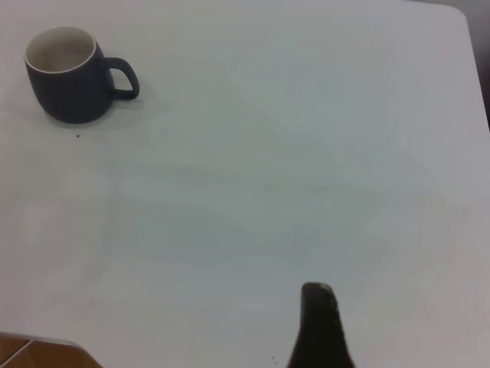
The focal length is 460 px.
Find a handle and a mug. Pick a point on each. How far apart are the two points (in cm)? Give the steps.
Handle: pixel (111, 63), depth ≈ 54.6 cm
Mug: pixel (72, 82), depth ≈ 52.3 cm
Gap across the image ≈ 4.6 cm
Depth gap = 54.6 − 52.3 = 2.3 cm
Straight-line distance = √(gap across the image² + depth gap²) = √(4.6² + 2.3²) = 5.1 cm
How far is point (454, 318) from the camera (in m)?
0.467
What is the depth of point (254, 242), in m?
0.506
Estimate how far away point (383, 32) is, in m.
0.683
